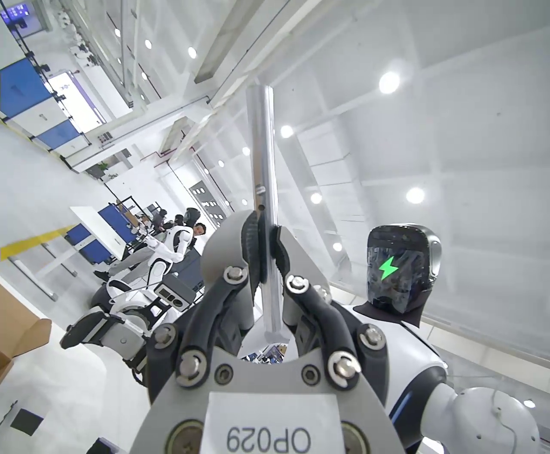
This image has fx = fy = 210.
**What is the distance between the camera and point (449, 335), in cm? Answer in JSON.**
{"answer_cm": 365.3}

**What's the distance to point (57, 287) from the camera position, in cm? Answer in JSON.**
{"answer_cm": 179.0}

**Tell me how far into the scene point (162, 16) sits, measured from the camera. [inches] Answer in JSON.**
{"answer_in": 154.2}

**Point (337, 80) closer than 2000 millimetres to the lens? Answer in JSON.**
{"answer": false}

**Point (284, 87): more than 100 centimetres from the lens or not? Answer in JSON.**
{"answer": true}

